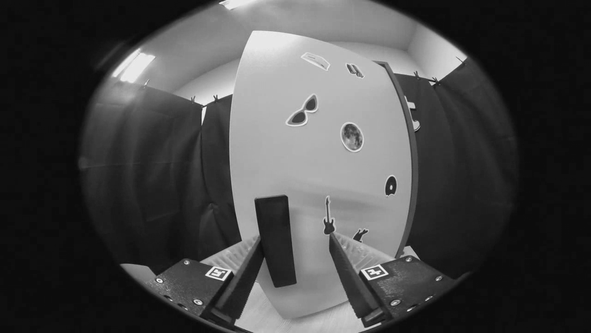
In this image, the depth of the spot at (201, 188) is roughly 99.6cm.
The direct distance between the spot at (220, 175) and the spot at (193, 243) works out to 66.0cm.
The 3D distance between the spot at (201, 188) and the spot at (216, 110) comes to 74.9cm.
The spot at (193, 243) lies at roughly 81.1cm from the camera.
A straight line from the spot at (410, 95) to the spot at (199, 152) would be 164.2cm long.
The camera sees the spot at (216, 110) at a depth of 105.8cm.
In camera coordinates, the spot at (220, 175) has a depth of 101.8cm.
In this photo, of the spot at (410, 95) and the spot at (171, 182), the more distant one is the spot at (171, 182).
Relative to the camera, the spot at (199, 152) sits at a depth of 103.4cm.
